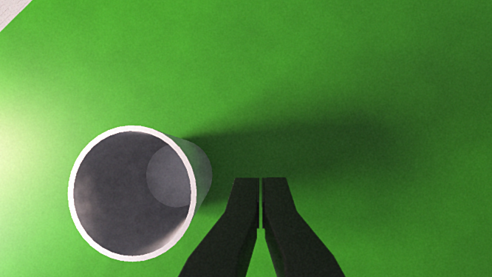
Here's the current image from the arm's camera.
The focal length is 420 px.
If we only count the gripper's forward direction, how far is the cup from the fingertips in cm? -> Approximately 12.0 centimetres
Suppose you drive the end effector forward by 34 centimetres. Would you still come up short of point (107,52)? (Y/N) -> N
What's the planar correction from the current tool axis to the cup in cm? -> Left by 8.8 centimetres, down by 5.8 centimetres
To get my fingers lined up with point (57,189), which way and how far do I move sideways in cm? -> Left by 15.8 centimetres
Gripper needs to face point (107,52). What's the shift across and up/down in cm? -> Left by 11.9 centimetres, up by 3.5 centimetres
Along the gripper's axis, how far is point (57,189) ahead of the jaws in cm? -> Approximately 14.7 centimetres
